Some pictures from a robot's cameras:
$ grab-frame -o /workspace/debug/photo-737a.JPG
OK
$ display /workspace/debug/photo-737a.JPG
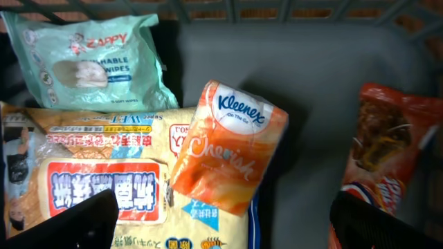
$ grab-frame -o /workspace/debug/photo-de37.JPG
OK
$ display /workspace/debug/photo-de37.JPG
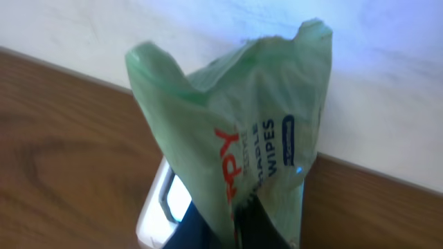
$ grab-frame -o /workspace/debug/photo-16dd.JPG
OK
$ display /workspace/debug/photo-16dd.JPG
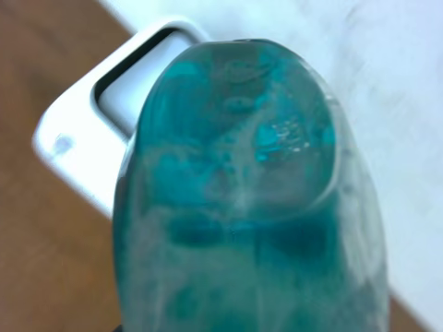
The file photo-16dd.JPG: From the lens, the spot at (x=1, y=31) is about 21.9 centimeters away.
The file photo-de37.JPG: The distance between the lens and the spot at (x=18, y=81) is 24.5 centimeters.
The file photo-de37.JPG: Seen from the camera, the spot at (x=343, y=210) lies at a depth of 22.9 centimeters.
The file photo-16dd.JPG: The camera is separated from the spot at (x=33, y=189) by 20.2 centimeters.
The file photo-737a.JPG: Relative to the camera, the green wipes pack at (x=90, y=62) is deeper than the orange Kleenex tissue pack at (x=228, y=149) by 2.7 centimeters.
